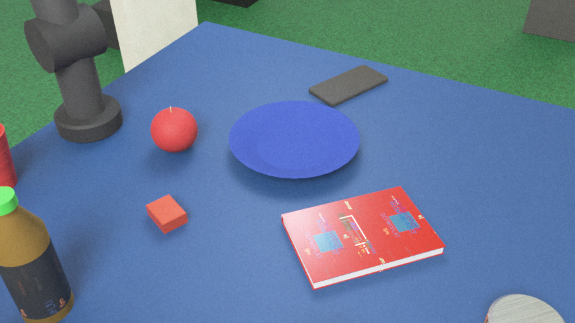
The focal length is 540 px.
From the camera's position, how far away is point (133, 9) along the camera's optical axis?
7.238 feet

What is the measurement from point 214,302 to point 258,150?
0.979 feet

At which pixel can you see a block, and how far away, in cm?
(167, 213), 75.0 cm

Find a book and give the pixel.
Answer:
(360, 236)

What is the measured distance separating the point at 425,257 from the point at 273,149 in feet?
1.001

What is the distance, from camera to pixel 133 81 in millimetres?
1068

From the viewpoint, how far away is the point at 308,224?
740 millimetres

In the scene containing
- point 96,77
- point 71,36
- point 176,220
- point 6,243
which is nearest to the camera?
point 6,243

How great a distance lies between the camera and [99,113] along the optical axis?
2.994ft

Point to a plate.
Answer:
(294, 139)

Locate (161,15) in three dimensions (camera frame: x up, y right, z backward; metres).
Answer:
(0.638, -0.549, -2.371)

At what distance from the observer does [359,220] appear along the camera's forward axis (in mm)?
746

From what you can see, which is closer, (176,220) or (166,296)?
(166,296)

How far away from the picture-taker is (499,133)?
3.041 feet

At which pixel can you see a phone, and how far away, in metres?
[348,85], 1.036 metres

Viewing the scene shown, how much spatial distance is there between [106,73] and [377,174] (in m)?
2.223

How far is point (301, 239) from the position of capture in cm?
71.9

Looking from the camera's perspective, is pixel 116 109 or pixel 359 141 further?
pixel 116 109

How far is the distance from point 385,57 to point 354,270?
2.334m

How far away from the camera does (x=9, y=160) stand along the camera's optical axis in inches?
31.54

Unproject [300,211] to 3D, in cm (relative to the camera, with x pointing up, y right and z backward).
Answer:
(-6.9, 1.7, -76.1)
